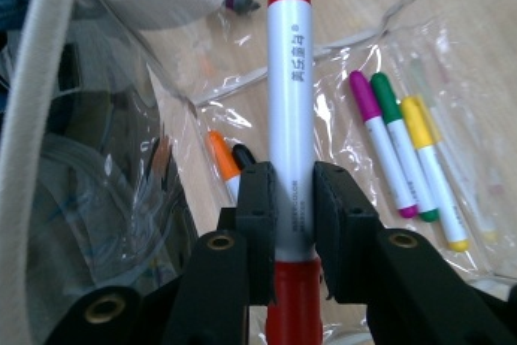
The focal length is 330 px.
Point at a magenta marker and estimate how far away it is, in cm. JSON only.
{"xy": [360, 87], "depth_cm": 28.2}
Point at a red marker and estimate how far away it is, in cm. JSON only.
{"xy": [293, 321], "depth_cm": 10.6}
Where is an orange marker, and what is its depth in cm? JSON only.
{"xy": [230, 171], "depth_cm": 27.7}
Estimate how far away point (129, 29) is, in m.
0.147
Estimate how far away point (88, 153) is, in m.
0.350
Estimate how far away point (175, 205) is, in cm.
30.9
